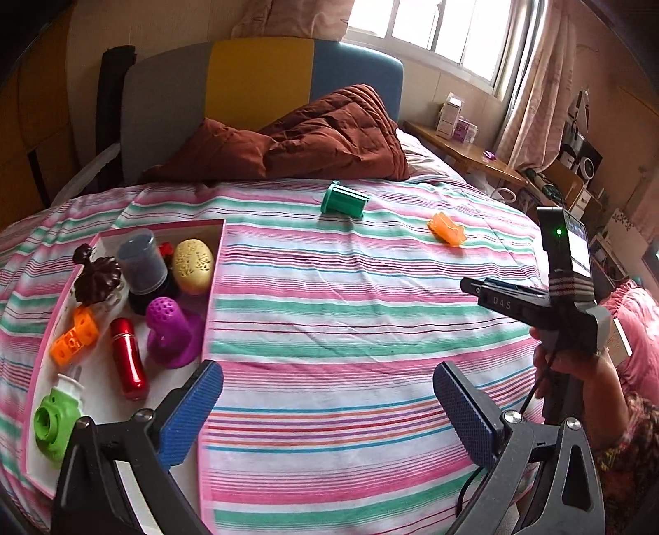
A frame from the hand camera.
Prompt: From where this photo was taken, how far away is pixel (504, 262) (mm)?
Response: Approx. 371 mm.

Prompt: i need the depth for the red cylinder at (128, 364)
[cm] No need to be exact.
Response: Approx. 14 cm.

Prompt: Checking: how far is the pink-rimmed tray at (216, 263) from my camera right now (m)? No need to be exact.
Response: Approx. 0.21 m.

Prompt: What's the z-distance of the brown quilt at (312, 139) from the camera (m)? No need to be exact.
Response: Approx. 0.39 m.

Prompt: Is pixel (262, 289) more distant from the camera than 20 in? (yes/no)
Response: No.

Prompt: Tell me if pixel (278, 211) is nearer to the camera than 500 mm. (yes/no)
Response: Yes.

